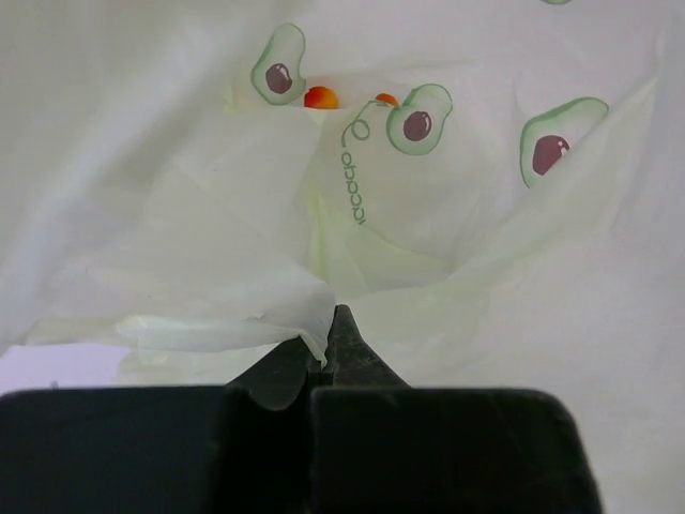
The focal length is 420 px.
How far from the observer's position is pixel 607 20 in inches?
12.42

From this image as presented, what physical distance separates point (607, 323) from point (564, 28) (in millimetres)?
232

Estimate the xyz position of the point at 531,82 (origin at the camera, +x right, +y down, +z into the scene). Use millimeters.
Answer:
(144, -139, 321)

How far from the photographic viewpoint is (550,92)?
0.324 meters

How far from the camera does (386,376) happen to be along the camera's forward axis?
8.4 centimetres

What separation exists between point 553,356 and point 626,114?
20.1 centimetres

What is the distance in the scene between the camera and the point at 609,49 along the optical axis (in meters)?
0.326

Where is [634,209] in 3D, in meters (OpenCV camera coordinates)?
(0.233, -0.043, 0.335)

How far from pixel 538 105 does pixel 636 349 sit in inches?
8.07

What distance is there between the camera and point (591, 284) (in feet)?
1.091

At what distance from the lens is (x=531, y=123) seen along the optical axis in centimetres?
32.2

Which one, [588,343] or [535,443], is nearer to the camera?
[535,443]

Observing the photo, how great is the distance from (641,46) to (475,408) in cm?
40.7

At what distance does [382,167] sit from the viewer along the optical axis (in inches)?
12.25

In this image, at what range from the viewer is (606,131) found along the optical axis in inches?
13.00

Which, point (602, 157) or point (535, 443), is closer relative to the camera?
point (535, 443)
